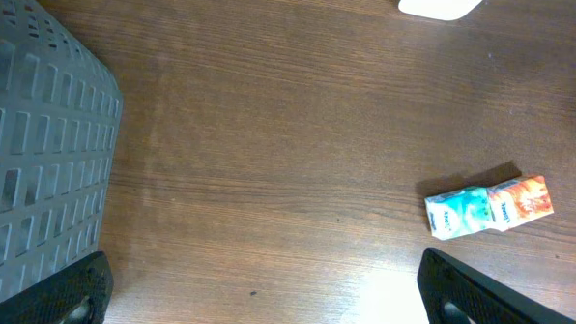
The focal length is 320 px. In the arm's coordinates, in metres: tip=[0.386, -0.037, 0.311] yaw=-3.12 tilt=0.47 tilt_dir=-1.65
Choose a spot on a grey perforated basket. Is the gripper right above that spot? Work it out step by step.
Grey perforated basket: at (38, 136)
Where the gripper would land: (255, 184)
Error right in the image ≈ -0.154 m
Error up in the image ≈ 0.048 m
Image right, in the arm's axes = (cos(yaw), sin(yaw)) = (cos(-3.12), sin(-3.12)) = (-1.000, -0.022)
Image up, in the arm's axes = (-sin(yaw), cos(yaw)) = (0.022, -1.000)
Move = error right * image right + error up * image up = -0.154 * (-1.000, -0.022) + 0.048 * (0.022, -1.000) = (0.155, -0.045) m
Goal = tip + move = (0.386, -0.037) + (0.155, -0.045) = (0.541, -0.082) m
Distance to move = sqrt(0.155^2 + (-0.045)^2) = 0.161 m
Lined up (within 0.02 m)? 0.161 >= 0.02, so no
